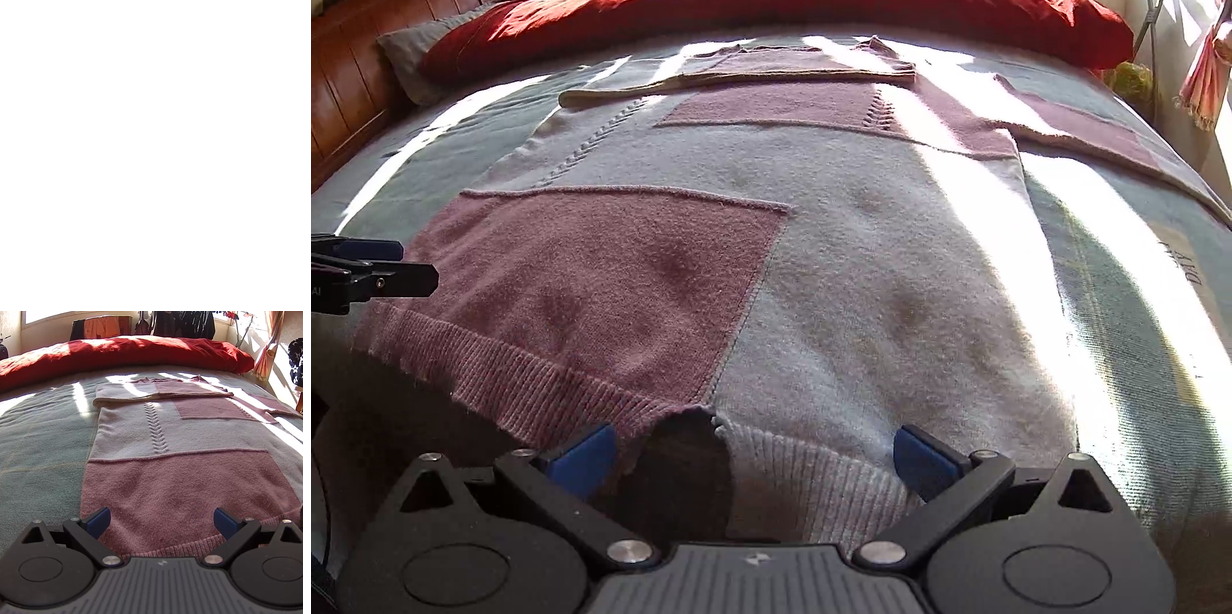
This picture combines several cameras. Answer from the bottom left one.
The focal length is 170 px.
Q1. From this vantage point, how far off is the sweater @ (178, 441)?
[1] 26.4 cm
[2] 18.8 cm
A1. 1

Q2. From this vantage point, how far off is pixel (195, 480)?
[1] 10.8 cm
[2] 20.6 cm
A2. 2

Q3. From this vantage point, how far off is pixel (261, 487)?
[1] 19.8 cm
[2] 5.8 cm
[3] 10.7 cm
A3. 1

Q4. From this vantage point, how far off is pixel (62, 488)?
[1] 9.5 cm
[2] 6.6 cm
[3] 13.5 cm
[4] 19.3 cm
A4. 4

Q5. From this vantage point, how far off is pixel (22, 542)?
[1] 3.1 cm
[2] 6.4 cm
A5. 2

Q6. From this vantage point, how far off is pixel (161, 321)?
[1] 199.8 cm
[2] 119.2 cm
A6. 2

